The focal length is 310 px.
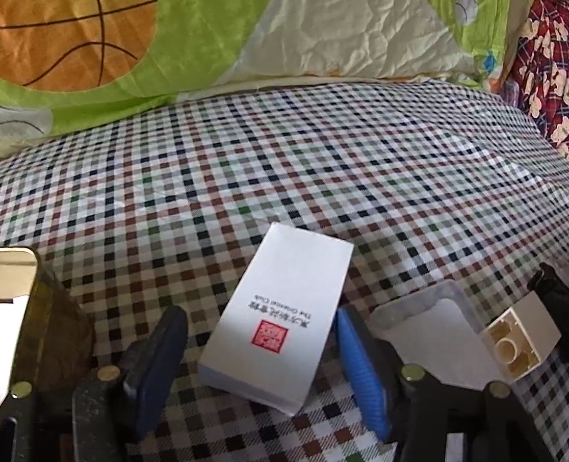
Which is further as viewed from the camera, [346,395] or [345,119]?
[345,119]

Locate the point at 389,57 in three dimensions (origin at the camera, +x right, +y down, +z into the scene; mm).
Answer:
(130, -208, 320)

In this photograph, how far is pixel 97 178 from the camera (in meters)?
0.194

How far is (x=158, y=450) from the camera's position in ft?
0.305

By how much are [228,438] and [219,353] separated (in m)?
0.038

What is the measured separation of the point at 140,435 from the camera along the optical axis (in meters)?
0.059

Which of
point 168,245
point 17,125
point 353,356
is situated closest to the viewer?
point 353,356

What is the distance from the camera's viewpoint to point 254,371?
100 mm

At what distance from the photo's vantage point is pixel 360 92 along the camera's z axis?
12.34 inches

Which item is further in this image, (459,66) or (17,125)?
(459,66)

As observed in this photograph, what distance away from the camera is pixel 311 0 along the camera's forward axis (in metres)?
0.231

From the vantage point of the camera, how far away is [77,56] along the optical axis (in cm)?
17.0

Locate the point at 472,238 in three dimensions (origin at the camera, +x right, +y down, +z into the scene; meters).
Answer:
(0.130, 0.005, 0.186)

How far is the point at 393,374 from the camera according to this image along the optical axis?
7.6 cm

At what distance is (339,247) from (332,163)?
106 millimetres

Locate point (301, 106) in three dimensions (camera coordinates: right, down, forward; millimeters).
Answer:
(18, -119, 282)

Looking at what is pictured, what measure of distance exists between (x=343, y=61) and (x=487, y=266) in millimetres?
255

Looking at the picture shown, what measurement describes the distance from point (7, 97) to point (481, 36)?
1.960ft

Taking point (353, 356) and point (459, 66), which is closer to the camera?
point (353, 356)

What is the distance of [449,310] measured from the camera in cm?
12.5

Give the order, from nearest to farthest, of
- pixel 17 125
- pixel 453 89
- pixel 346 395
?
pixel 346 395 → pixel 17 125 → pixel 453 89

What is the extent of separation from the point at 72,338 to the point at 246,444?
0.269 ft

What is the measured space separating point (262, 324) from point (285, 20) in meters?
0.260
